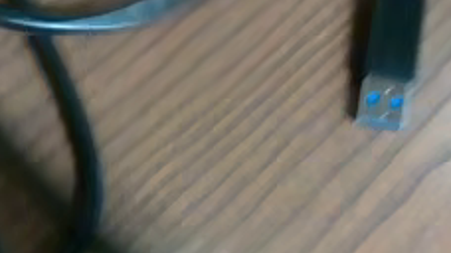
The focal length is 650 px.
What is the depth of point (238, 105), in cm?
16.0
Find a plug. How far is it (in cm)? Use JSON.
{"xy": [394, 40], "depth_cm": 17.4}
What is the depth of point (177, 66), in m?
0.154
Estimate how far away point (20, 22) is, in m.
0.137
